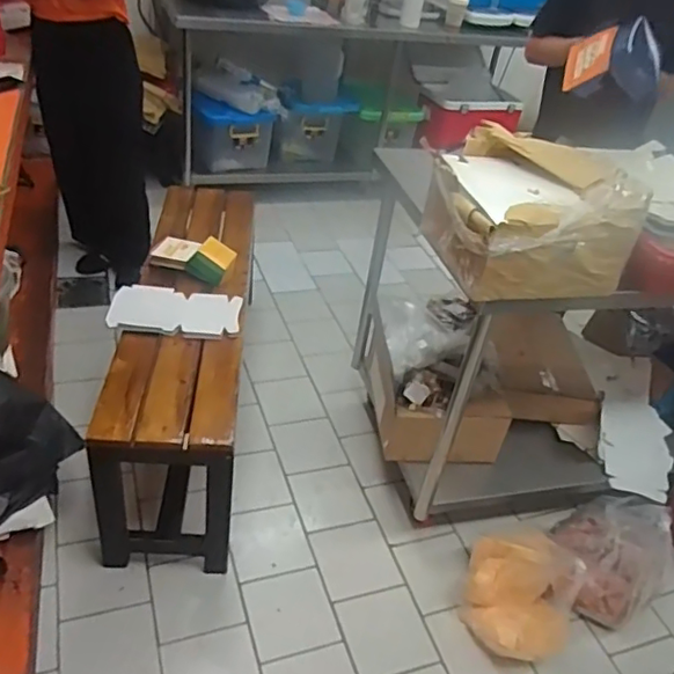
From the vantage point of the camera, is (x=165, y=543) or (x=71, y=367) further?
(x=71, y=367)

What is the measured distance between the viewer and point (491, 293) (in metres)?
1.17

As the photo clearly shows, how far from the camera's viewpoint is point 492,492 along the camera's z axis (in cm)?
179.2

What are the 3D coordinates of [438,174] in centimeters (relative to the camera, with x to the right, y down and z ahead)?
(19.0, -30.5, 121.6)

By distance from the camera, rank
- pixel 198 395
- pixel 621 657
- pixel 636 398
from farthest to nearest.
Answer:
pixel 636 398 > pixel 621 657 > pixel 198 395

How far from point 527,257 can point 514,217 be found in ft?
0.27

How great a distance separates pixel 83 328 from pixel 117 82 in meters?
0.81

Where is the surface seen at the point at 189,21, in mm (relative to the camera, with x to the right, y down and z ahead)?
(-582, -1243, 2557)

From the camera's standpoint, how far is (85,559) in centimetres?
157.7

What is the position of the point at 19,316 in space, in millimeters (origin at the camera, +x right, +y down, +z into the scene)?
(-988, -63, 2017)

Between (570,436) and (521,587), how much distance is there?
21.42 inches

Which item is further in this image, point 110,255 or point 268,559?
point 110,255

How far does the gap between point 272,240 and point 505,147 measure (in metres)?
1.69

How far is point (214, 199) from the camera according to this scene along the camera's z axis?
2101 mm

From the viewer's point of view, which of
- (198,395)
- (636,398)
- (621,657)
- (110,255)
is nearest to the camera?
(198,395)

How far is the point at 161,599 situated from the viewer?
156.1cm

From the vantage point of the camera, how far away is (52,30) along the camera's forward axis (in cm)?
197.7

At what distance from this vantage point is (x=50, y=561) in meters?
1.52

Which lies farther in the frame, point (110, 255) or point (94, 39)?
point (110, 255)

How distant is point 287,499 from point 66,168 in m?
1.42

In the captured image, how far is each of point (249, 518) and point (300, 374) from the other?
0.61 metres

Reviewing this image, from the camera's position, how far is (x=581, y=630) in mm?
1490

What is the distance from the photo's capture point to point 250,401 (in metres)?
2.04
